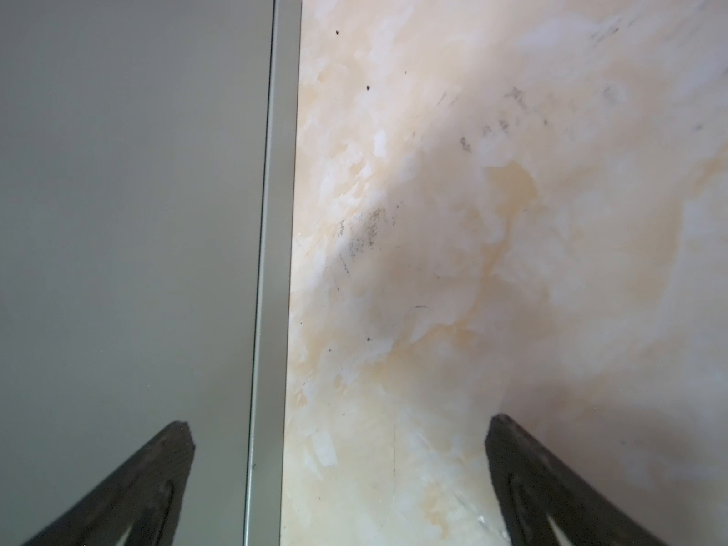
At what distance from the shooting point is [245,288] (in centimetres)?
15.8

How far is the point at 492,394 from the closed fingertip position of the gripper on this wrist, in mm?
56

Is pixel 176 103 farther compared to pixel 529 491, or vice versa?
pixel 176 103

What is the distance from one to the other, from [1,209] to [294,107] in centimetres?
15.0

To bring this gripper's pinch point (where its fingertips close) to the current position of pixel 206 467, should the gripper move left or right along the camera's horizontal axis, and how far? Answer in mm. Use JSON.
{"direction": "left", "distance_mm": 62}

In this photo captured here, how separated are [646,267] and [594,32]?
7.4 cm

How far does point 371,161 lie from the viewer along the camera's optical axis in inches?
6.02

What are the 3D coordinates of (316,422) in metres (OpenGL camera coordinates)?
(-0.025, -0.070, -0.156)

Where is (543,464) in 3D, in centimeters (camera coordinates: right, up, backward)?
(4.1, -4.2, -7.7)

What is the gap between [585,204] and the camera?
101 mm

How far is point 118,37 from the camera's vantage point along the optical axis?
0.377ft

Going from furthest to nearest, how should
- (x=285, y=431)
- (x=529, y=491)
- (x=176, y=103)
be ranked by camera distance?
(x=285, y=431)
(x=176, y=103)
(x=529, y=491)

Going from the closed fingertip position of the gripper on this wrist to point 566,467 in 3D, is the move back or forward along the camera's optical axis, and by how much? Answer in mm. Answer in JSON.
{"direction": "back", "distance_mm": 20}

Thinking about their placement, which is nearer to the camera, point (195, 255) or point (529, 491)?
point (529, 491)

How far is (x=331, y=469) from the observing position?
0.15 m

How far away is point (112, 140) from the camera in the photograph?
112mm

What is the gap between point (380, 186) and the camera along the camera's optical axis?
14.8 cm

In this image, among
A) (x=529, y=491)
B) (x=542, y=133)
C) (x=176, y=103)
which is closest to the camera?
(x=529, y=491)

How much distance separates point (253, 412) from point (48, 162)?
0.13 m

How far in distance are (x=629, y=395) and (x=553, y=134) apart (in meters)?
0.08

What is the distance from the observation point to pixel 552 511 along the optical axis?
0.07 metres

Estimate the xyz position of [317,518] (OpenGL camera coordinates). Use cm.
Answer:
(-2.3, -10.9, -14.9)

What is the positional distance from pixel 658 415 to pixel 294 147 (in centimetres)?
19.1

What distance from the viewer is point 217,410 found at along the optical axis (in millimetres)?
141

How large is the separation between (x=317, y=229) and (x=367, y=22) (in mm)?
110

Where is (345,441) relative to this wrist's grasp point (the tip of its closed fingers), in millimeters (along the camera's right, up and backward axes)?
(0, -26, -48)
